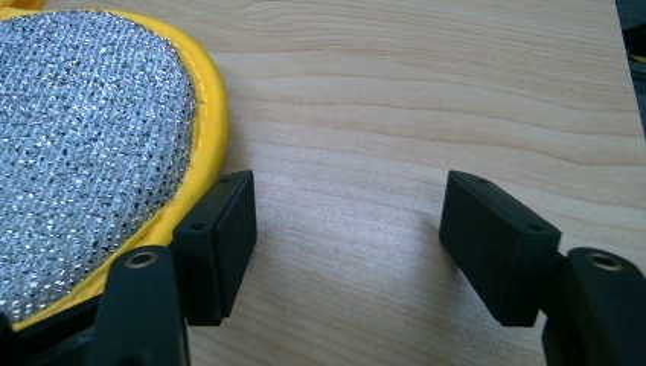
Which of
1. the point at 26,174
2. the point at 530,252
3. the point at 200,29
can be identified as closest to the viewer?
the point at 530,252

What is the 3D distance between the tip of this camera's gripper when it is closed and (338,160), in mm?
17

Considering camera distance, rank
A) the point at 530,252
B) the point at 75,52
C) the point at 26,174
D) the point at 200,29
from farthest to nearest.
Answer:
the point at 200,29 → the point at 75,52 → the point at 26,174 → the point at 530,252

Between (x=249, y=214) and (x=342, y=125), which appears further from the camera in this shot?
(x=342, y=125)

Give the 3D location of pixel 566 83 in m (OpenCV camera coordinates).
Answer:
(0.102, -0.042, 0.138)

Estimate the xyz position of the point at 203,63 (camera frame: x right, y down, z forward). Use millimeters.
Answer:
(-42, -42, 115)

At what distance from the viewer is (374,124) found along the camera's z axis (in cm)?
12.9

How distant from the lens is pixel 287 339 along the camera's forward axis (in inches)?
3.70

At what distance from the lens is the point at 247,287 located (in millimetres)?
101

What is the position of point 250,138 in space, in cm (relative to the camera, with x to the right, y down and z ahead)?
(-2.7, -1.7, 12.6)

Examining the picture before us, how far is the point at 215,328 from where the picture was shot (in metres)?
0.095

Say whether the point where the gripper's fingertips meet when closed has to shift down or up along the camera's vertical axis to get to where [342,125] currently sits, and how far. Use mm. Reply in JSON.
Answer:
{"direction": "up", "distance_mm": 29}

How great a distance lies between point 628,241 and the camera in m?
0.105

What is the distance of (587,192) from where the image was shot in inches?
4.47

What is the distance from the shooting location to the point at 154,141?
9.2 cm

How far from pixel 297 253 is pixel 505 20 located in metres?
0.148

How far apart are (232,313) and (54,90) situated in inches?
3.39

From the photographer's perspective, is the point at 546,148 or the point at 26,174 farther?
the point at 546,148

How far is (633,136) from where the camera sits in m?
0.125

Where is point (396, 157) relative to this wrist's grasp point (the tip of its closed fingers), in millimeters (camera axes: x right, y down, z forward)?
(18, -16, 9)

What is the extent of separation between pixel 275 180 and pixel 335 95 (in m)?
0.045

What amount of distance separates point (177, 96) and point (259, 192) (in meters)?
0.040

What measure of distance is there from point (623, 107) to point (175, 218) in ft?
0.557

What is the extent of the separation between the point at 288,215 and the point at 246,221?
28mm

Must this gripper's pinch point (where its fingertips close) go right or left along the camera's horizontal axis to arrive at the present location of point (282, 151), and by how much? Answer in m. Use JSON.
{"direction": "left", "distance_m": 0.024}

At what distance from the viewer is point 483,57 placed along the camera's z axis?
14.5 cm
